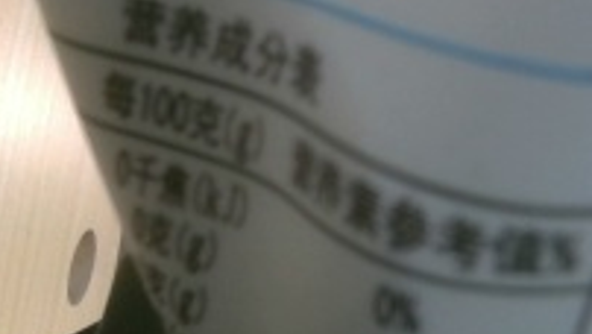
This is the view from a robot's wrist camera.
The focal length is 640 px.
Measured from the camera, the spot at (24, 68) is 313mm away.
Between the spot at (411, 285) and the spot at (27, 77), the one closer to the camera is the spot at (411, 285).
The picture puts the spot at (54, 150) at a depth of 375mm.
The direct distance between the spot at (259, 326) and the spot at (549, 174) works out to 31mm.
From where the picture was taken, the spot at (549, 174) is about 54mm away.
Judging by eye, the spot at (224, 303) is 64mm from the camera.
